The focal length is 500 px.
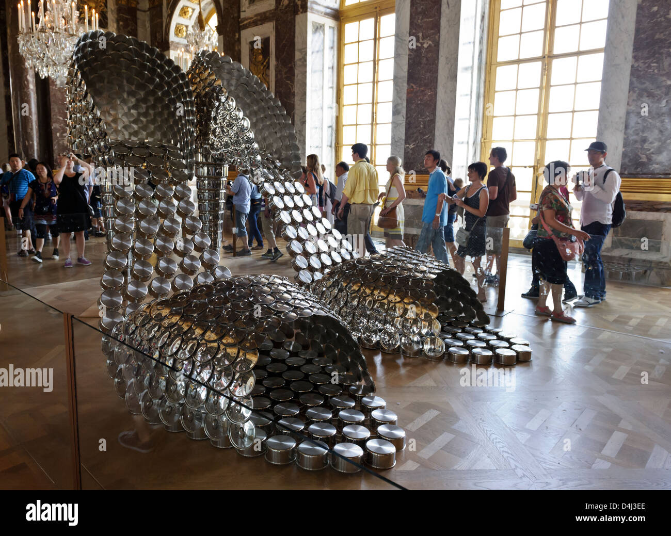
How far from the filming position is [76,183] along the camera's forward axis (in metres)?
6.24

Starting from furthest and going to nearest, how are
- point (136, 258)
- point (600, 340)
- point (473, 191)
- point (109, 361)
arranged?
point (473, 191), point (600, 340), point (136, 258), point (109, 361)

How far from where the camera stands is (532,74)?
8016 mm

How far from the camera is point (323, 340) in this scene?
9.48 feet

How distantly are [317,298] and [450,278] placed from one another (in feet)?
5.09

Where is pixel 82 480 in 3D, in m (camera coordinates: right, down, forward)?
(-0.88, 0.74, 1.73)

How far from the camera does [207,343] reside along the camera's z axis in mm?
2277

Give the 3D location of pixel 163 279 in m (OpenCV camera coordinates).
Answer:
(-1.08, 0.07, 3.12)

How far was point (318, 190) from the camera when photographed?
734 centimetres

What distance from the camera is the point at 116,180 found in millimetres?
2941

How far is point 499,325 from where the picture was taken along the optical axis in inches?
169

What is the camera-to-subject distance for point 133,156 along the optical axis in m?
2.91

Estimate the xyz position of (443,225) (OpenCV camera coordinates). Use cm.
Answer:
(118, -46, 540)

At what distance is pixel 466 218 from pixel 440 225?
30 cm

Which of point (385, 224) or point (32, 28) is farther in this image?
point (32, 28)

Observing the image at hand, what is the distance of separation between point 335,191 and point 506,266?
3.60 metres

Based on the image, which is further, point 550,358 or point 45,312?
point 550,358

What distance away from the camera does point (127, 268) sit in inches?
116

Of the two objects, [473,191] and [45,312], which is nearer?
[45,312]

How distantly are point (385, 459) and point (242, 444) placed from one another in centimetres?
64

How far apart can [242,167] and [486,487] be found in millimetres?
2716

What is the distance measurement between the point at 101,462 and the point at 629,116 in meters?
6.98

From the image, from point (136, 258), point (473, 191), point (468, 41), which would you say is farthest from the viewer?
point (468, 41)
